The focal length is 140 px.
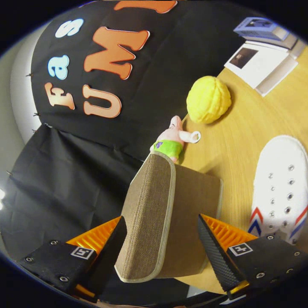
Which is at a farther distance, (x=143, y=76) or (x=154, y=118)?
(x=154, y=118)

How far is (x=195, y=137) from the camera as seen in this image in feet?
1.571

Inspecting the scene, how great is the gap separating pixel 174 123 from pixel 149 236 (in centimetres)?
54.4

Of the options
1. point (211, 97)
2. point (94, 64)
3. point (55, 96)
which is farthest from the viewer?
point (55, 96)

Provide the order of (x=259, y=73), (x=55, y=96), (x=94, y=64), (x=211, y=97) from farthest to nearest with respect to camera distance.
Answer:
(x=55, y=96) → (x=94, y=64) → (x=211, y=97) → (x=259, y=73)

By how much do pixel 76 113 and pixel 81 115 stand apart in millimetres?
52

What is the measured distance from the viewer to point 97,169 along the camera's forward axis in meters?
1.049

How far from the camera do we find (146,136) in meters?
1.021

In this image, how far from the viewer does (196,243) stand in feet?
0.612

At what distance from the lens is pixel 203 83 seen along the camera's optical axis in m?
0.330

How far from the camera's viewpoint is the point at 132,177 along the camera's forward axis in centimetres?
109.6

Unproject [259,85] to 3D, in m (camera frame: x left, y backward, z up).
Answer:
(-0.218, -0.197, 0.170)

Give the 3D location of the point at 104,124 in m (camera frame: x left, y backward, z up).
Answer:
(0.373, -1.002, 0.257)

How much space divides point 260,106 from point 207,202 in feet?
0.857

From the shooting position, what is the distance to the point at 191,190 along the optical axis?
9.31 inches

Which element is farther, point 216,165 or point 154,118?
point 154,118

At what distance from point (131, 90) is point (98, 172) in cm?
73.1

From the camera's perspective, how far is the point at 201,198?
0.772ft

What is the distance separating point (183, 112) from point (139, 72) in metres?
0.365

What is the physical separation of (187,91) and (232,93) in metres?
0.354

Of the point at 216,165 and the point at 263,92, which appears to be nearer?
the point at 263,92

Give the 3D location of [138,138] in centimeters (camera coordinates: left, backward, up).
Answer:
(11.6, -105.9, 13.3)

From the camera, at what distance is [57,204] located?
82.1 cm
